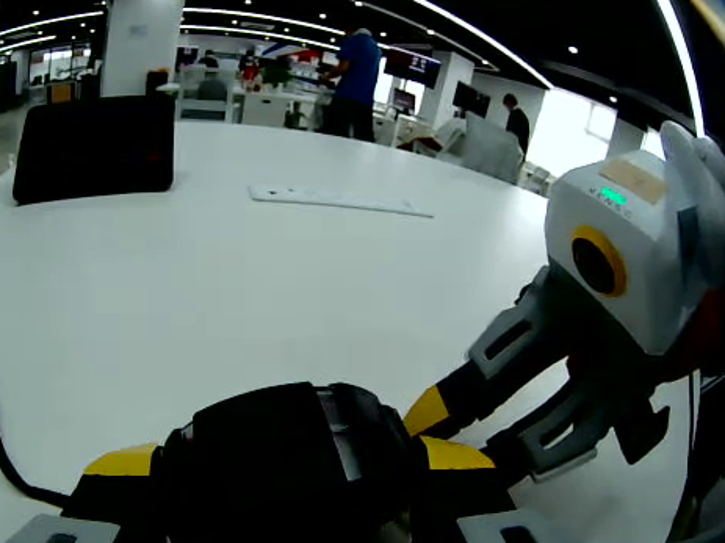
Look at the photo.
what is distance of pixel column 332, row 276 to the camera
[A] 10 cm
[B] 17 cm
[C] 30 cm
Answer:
[C] 30 cm
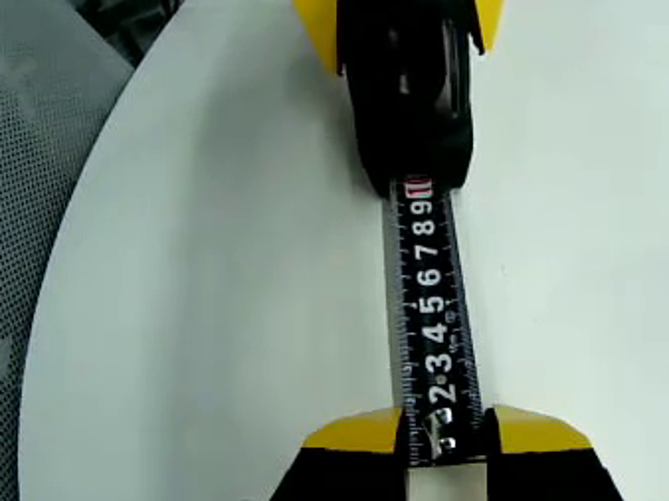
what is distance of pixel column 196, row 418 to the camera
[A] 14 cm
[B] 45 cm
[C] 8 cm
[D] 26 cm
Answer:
[A] 14 cm
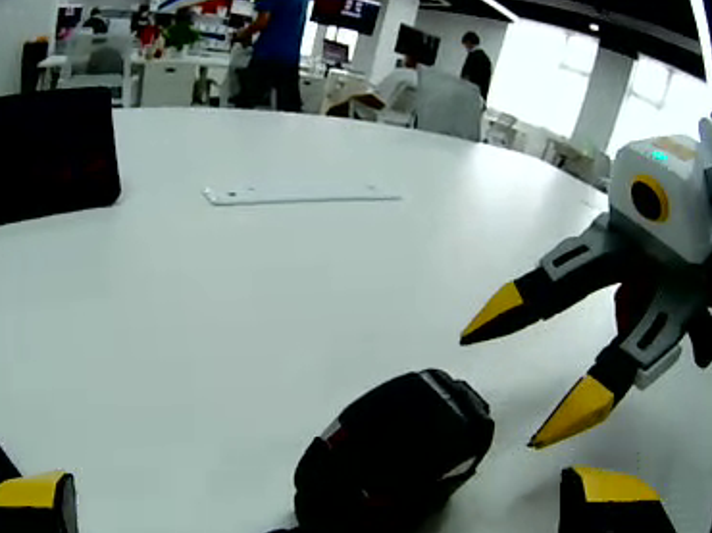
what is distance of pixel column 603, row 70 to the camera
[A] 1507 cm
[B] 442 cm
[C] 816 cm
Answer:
[B] 442 cm
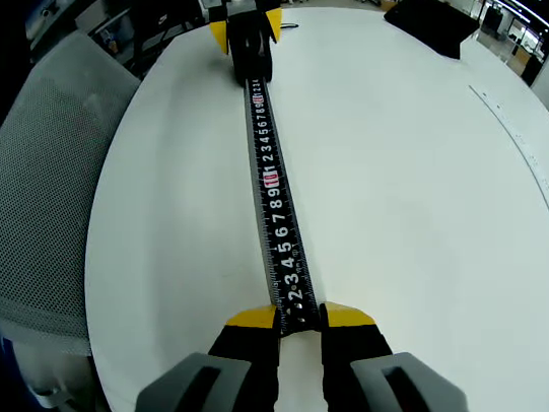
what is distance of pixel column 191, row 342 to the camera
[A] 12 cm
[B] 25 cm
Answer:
[A] 12 cm
